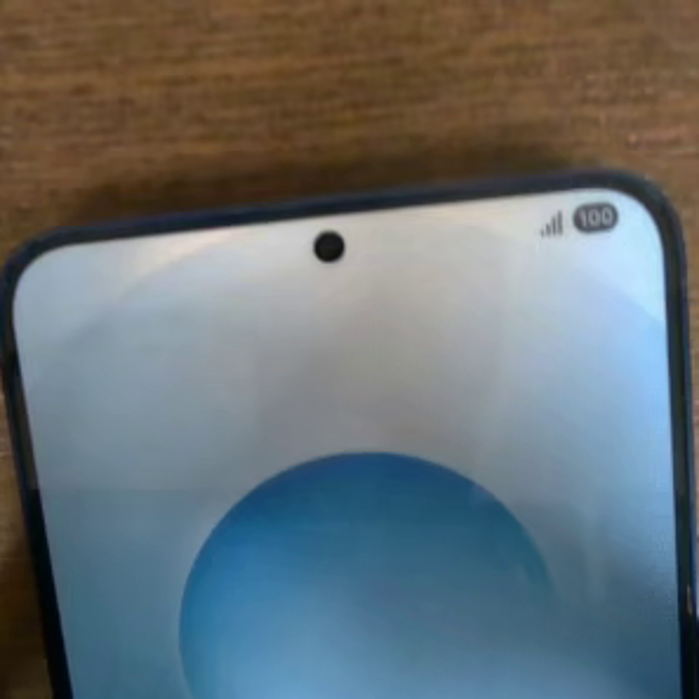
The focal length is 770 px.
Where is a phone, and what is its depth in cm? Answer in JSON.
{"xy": [347, 389], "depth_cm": 8.6}
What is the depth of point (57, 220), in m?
0.094
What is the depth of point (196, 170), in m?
0.093
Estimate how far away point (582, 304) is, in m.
0.084
